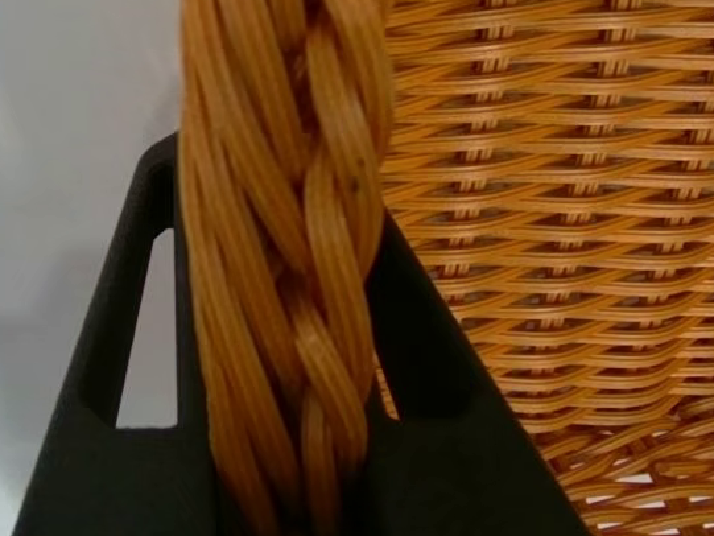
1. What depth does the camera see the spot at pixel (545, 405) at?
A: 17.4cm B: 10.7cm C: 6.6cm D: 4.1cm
A
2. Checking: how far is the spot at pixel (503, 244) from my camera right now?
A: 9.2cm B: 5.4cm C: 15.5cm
C
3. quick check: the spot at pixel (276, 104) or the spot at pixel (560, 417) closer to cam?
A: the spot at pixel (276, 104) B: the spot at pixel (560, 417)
A
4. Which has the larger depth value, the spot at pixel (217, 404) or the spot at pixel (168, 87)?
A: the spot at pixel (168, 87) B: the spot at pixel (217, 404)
A
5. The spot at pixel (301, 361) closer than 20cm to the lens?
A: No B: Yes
B
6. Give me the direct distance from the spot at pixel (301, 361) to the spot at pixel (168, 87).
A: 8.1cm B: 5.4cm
A
